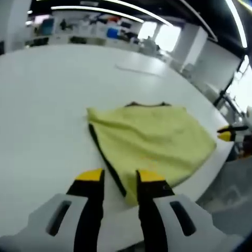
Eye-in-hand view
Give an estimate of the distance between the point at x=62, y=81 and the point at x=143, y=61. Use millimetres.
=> 690 millimetres.
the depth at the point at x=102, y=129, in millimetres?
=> 207 millimetres.
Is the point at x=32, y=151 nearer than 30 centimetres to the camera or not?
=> Yes.
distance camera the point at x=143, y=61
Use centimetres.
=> 76.6 centimetres.
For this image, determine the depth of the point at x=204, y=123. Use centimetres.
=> 40.0 centimetres.
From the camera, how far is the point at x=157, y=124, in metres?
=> 0.276 metres.
